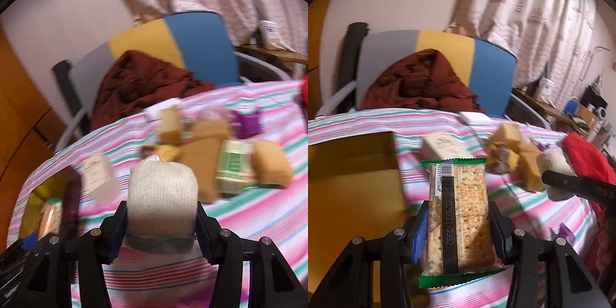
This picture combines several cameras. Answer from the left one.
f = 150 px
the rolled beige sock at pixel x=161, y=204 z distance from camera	3.7 inches
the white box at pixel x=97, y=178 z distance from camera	9.6 inches
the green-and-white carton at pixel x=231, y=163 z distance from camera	6.6 inches
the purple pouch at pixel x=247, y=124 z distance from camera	8.9 inches
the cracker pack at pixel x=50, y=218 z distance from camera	5.9 inches
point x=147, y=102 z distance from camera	28.0 inches
